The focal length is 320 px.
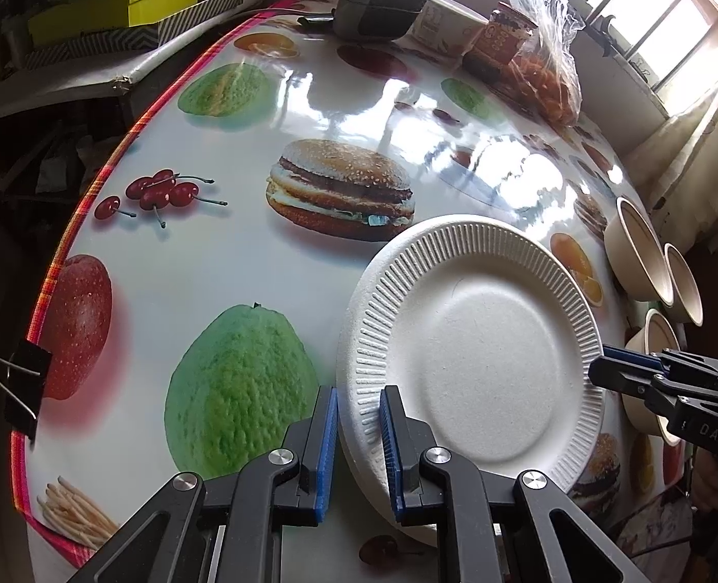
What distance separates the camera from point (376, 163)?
209mm

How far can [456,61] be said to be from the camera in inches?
14.68

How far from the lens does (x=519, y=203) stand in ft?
0.803

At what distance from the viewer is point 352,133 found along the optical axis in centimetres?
21.6

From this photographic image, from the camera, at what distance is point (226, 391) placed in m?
0.127

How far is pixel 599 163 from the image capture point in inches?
16.16

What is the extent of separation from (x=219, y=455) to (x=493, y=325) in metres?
0.151

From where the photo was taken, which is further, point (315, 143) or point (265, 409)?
point (315, 143)

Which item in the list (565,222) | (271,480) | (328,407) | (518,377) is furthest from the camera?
(565,222)

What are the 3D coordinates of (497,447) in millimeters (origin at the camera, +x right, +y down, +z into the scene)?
(72, 78, 136)

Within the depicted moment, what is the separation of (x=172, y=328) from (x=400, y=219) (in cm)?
14.5

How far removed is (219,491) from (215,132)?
0.211 meters

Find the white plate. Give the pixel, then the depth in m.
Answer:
(481, 351), 0.151 m

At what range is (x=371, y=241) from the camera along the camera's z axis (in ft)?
0.592

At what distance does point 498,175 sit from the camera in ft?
0.829

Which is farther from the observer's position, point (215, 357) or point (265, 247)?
point (265, 247)

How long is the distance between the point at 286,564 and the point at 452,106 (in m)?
0.395

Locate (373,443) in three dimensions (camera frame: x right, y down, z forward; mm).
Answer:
(6, 59, 113)
